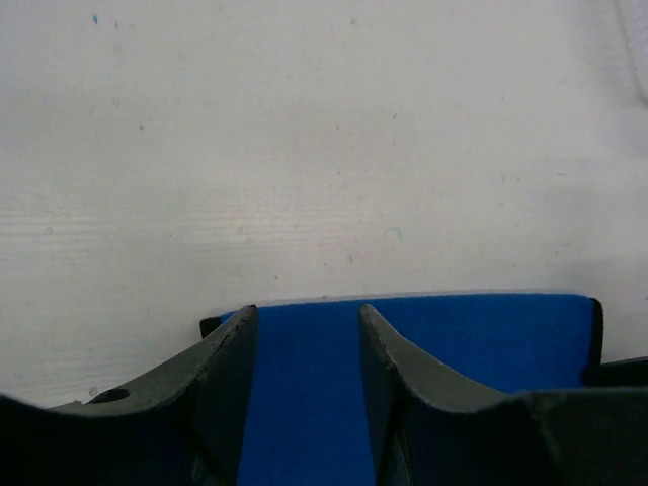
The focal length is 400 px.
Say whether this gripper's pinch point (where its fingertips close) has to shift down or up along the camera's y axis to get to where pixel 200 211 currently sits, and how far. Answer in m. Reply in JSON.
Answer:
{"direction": "up", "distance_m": 0.045}

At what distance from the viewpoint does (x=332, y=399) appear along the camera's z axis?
0.240 m

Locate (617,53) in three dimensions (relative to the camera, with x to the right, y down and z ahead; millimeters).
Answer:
(266, -180, 363)

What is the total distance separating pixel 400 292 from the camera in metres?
0.266

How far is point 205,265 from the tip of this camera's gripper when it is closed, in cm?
10.1

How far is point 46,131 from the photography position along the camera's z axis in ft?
0.668

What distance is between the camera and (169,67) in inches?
8.94

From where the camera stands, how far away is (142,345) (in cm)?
21.1

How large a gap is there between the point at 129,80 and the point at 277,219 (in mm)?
114

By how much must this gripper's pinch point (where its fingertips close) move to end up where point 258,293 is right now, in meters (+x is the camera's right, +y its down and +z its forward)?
(-0.034, 0.003, 0.086)

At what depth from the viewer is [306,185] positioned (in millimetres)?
250

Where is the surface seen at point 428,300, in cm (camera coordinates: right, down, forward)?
(6.7, 3.7, 26.8)

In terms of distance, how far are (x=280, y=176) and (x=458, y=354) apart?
16.9cm

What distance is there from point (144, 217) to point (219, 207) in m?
0.041

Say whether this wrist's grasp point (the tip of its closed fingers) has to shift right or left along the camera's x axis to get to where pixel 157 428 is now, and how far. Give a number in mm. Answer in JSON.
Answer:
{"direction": "left", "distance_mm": 17}

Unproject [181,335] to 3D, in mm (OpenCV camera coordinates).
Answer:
(-83, 50, 218)

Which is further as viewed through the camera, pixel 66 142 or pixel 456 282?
pixel 456 282

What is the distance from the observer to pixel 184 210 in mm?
224

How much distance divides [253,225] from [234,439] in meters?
0.147

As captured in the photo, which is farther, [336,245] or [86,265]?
[336,245]

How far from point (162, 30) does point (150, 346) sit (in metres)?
0.180

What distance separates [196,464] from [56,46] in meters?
0.234

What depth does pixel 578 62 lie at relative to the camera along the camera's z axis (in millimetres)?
345

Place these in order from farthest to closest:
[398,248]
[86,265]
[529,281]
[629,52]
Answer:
[629,52]
[529,281]
[398,248]
[86,265]

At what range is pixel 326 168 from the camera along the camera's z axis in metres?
0.255

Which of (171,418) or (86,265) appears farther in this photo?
(86,265)

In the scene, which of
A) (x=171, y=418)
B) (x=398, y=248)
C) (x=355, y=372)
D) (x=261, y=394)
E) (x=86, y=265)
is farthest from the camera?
(x=398, y=248)
